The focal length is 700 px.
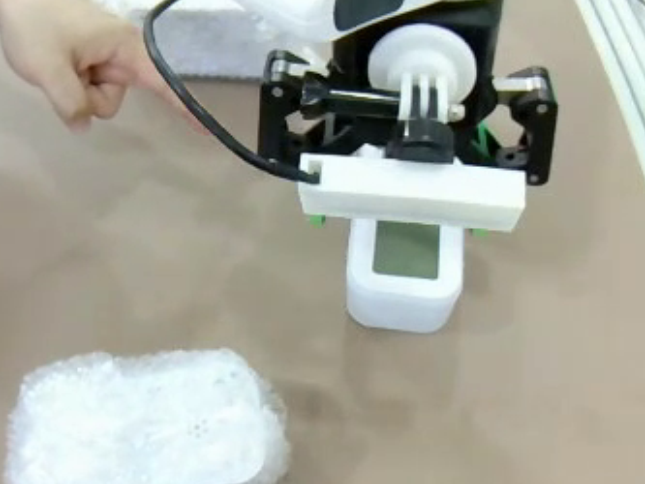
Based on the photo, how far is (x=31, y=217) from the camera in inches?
20.06

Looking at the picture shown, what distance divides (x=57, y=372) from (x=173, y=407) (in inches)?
2.75

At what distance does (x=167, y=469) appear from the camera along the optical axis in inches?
13.64

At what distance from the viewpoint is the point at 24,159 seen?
1.782 feet

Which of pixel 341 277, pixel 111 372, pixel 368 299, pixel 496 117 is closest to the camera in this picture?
pixel 111 372

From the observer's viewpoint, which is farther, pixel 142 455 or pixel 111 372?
pixel 111 372

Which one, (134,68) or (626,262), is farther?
(626,262)

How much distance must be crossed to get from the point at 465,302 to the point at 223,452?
19.9 cm

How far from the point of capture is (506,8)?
2.108ft

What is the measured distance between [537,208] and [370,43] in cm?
28.5

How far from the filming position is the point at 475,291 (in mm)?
473

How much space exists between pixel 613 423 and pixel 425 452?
128mm

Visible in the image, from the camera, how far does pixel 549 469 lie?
40.5cm

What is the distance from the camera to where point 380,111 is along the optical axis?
0.286 m

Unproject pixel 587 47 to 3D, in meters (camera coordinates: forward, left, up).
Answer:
(0.615, -0.250, 0.185)

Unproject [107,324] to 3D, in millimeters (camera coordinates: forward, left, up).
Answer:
(458, 145, -54)

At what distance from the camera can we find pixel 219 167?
0.532 metres

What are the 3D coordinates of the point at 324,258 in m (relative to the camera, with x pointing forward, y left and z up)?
(0.487, -0.002, -0.011)

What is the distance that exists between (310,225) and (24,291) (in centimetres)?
21.2

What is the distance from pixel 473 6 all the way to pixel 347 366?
0.829 ft

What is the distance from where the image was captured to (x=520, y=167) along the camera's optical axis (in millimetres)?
363

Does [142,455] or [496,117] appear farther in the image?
[496,117]

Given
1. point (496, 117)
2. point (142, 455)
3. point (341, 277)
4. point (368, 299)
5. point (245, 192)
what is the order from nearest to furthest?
point (142, 455) → point (368, 299) → point (341, 277) → point (245, 192) → point (496, 117)
